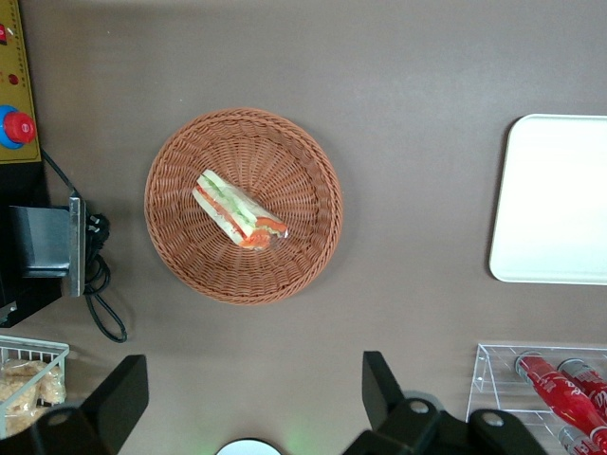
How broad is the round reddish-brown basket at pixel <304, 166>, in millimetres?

Roughly 292 mm

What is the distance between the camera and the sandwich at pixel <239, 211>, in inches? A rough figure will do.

Roughly 19 in

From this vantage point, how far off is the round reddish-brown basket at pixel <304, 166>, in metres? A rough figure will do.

Roughly 0.56 m

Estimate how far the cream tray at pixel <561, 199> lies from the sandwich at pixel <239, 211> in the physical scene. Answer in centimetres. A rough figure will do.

Roughly 50 cm

